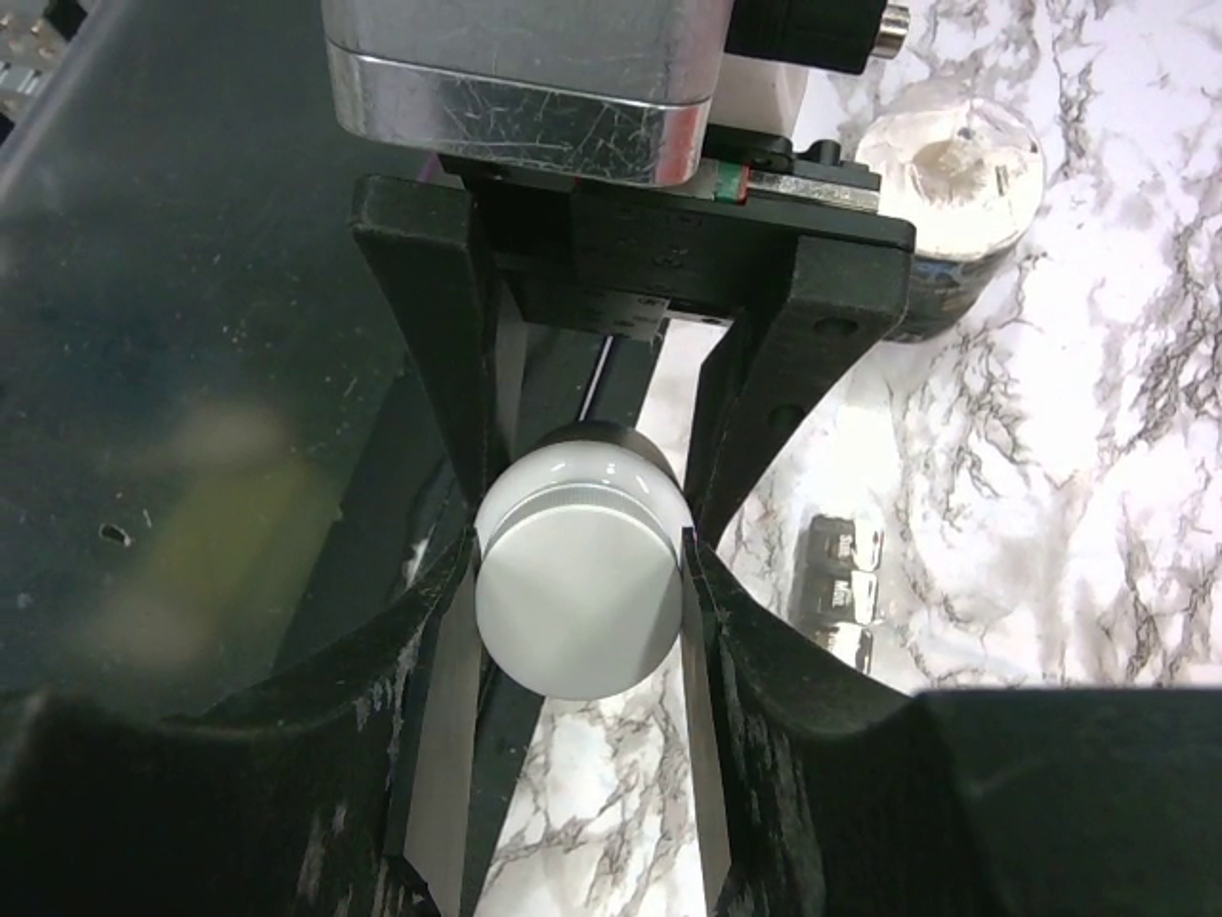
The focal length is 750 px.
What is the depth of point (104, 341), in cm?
51.6
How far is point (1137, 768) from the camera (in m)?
0.031
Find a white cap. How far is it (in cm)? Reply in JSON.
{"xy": [579, 583], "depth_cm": 13.6}
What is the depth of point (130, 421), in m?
0.495
